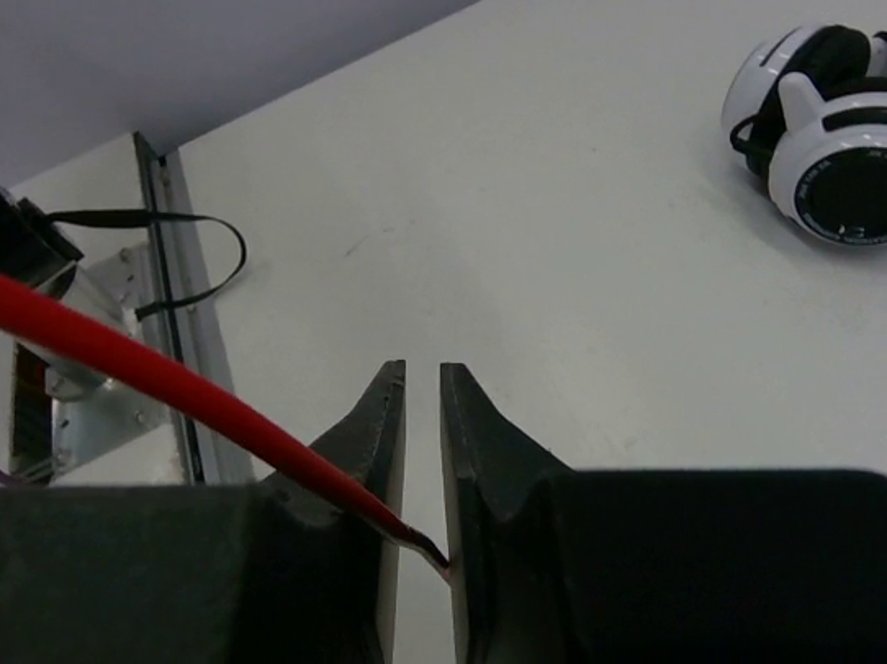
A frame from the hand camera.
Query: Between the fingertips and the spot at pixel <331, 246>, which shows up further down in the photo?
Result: The fingertips
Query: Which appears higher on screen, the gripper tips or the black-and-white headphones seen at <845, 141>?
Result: The black-and-white headphones seen at <845, 141>
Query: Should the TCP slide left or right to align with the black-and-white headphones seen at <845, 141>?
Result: Right
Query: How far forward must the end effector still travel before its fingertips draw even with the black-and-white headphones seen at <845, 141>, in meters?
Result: About 0.195 m
